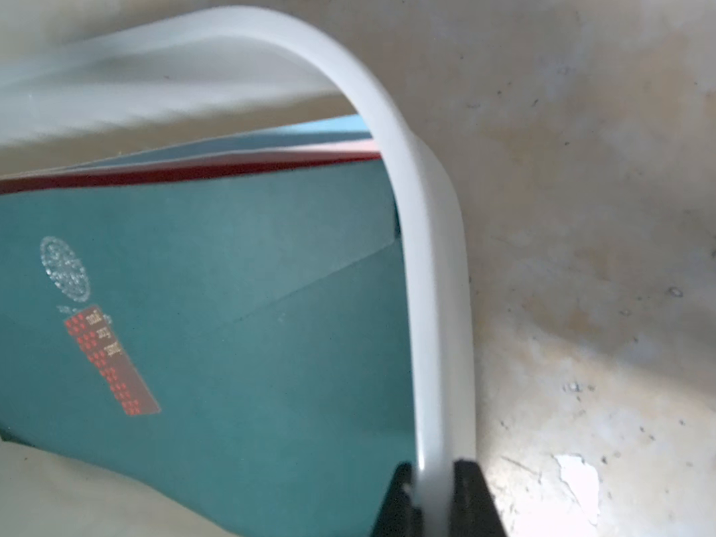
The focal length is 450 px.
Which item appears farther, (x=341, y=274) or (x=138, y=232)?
(x=138, y=232)

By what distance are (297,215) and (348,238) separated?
1.5 centimetres

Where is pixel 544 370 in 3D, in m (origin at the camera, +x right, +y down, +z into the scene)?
(0.060, 0.030, 0.140)

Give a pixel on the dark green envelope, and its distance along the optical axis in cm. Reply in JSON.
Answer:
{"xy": [248, 361], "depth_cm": 15.2}

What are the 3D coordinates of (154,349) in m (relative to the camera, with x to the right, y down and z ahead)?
(-0.069, 0.025, 0.170)

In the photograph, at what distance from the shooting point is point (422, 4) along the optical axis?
5.74 inches

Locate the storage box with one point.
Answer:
(426, 257)

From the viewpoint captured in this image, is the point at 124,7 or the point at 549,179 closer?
the point at 549,179

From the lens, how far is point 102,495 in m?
0.212

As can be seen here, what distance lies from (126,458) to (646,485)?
0.193 meters

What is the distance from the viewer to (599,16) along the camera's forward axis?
0.400 feet

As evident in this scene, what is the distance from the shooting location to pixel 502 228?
14.1 centimetres

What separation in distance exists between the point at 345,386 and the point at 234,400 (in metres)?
0.044

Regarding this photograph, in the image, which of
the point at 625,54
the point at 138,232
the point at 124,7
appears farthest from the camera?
the point at 124,7

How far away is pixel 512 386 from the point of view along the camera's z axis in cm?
14.5

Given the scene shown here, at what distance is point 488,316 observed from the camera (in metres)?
0.146

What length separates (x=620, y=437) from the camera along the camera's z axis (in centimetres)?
13.2

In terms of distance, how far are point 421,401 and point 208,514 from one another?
142 millimetres

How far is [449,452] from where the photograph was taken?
82 mm
